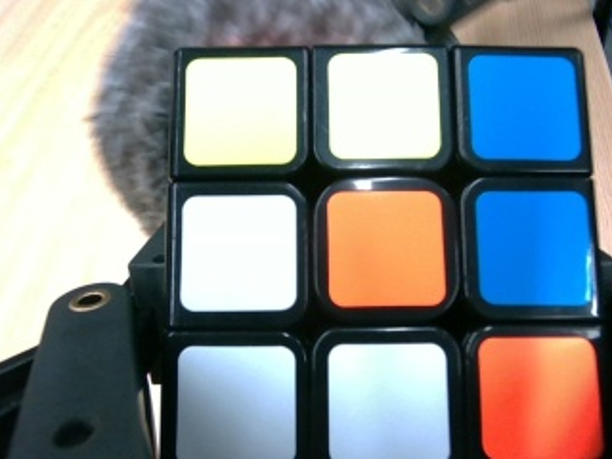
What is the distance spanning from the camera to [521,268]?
0.066 metres

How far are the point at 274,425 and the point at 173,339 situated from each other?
21 millimetres

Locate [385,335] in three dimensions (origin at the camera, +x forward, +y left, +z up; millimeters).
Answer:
(66, -13, -17)

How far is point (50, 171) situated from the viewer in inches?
10.21

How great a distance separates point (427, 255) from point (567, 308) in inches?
0.94

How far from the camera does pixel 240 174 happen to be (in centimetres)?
7.1

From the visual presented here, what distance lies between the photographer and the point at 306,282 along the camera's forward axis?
68 millimetres

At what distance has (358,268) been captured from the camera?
6.8cm

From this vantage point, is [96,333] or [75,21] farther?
[75,21]

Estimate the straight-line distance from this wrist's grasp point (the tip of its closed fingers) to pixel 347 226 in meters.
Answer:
0.044

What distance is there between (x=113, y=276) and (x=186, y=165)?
164 millimetres

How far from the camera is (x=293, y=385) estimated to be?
0.066m

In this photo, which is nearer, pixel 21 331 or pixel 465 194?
pixel 465 194

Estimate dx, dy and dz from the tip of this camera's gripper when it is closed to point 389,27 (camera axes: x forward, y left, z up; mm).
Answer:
(3, -8, 58)

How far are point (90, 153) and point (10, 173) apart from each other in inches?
2.08

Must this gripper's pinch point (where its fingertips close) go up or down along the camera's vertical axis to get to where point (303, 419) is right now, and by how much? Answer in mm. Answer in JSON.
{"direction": "down", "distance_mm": 28}

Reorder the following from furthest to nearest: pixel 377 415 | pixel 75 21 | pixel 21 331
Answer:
1. pixel 75 21
2. pixel 21 331
3. pixel 377 415

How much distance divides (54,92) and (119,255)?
0.525ft

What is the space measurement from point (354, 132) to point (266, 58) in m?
0.020

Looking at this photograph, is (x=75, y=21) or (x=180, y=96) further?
(x=75, y=21)

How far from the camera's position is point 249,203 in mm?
70

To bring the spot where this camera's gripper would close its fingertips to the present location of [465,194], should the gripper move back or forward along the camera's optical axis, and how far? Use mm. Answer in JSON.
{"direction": "back", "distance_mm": 43}

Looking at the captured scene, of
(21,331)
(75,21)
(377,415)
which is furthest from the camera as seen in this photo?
(75,21)

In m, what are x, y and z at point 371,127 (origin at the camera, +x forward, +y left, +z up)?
(0.070, -0.011, 0.017)

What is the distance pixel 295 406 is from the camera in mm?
66

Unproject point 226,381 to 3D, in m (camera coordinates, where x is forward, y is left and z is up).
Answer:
(0.067, 0.013, -0.024)

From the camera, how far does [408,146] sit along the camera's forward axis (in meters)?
0.070
